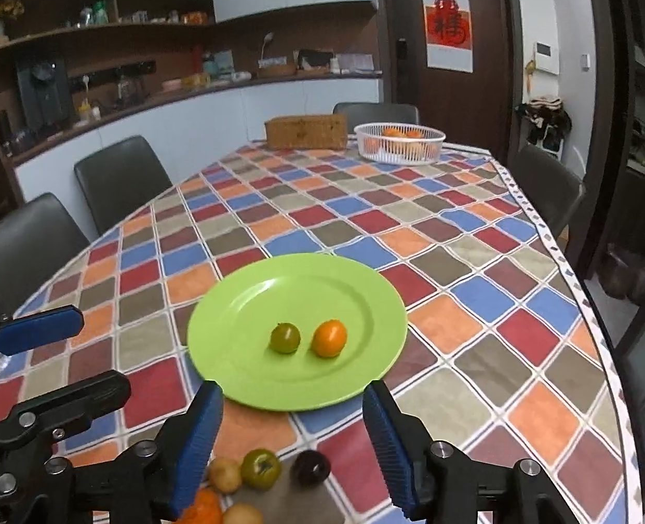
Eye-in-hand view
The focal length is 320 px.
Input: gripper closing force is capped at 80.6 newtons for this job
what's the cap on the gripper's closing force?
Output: 80.6 newtons
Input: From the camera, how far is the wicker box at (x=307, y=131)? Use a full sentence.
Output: From the look of it, the wicker box at (x=307, y=131) is 938 millimeters from the camera.
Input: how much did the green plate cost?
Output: can't tell from a photo
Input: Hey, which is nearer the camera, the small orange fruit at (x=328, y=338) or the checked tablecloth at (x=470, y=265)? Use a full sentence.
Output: Checking the small orange fruit at (x=328, y=338) against the checked tablecloth at (x=470, y=265), the one with less depth is the small orange fruit.
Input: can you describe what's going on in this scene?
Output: a table with a colorful diamond-patterned cover has a green plate holding two small fruits, with more fruit near the front edge. dark chairs surround the table, and there's a kitchen counter with white cabinets behind it. black gripper parts with blue pads reach in from the bottom and left.
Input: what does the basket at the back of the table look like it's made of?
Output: it looks like it's made of white plastic.
